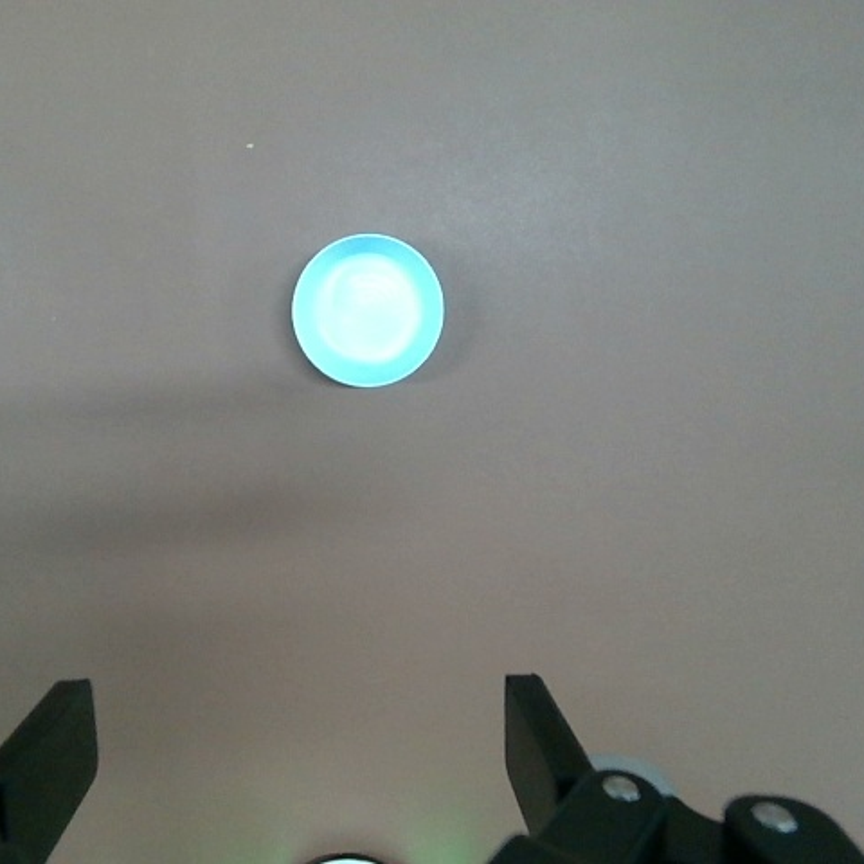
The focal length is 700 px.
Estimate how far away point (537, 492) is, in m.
0.622
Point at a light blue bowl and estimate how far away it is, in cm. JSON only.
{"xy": [368, 296], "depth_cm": 58.2}
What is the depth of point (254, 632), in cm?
65.9
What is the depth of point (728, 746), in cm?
67.1
